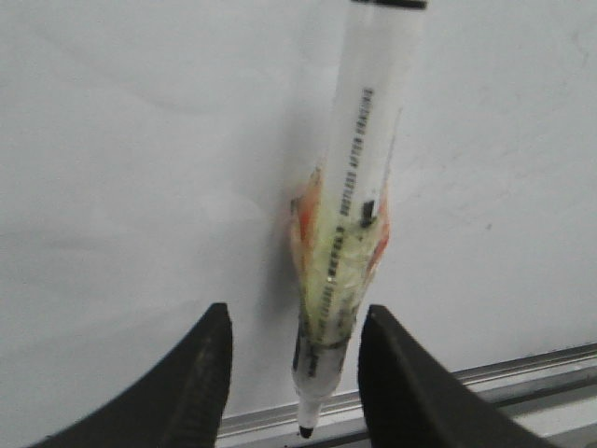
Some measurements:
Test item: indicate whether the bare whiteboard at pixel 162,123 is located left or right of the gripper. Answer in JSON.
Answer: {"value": "left"}
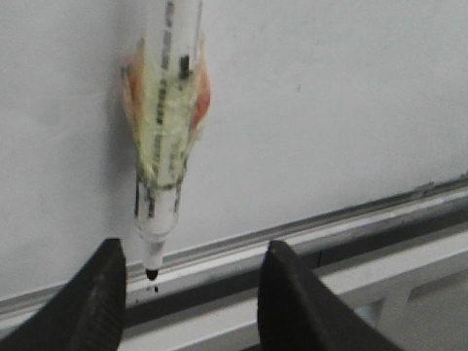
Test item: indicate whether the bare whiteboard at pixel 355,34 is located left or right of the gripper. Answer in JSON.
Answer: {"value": "right"}
